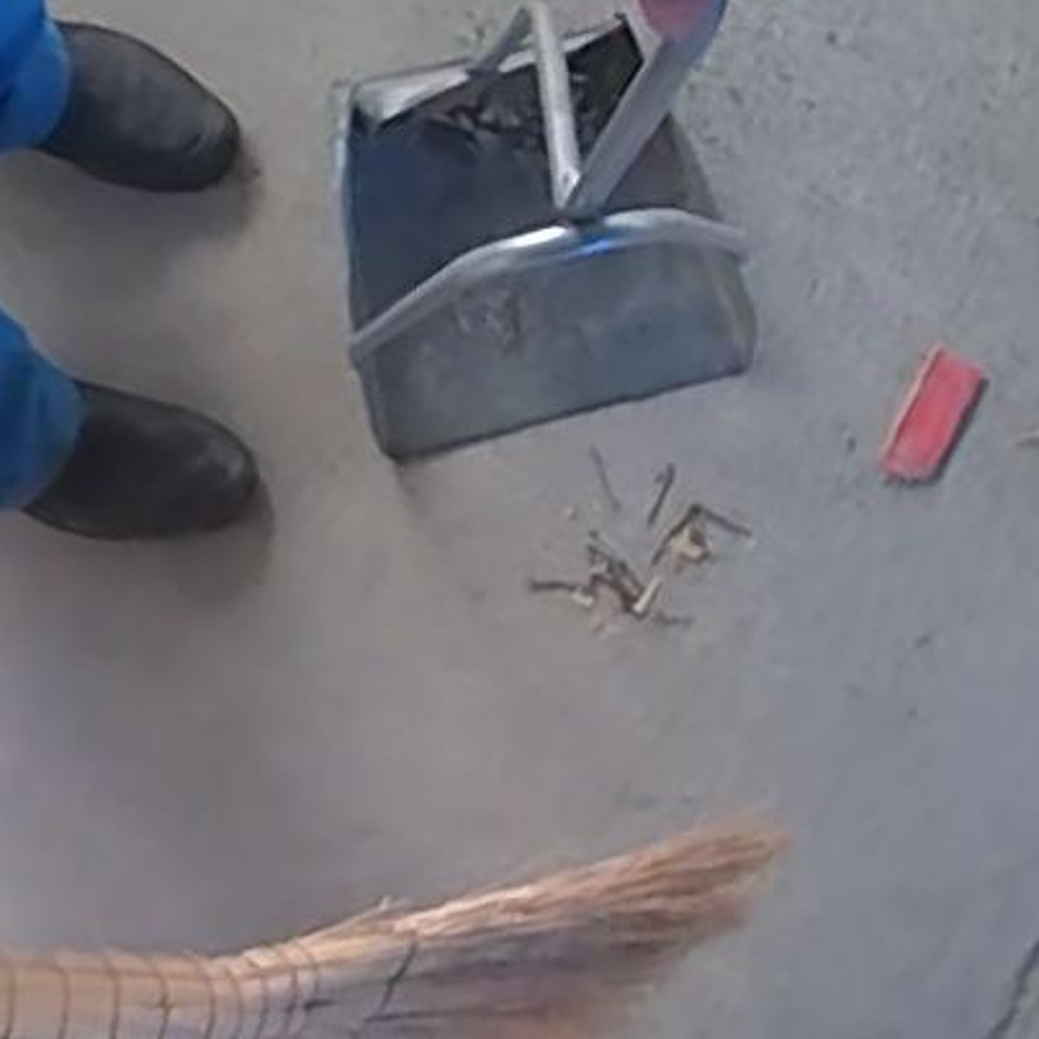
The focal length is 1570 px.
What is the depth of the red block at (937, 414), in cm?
117.0
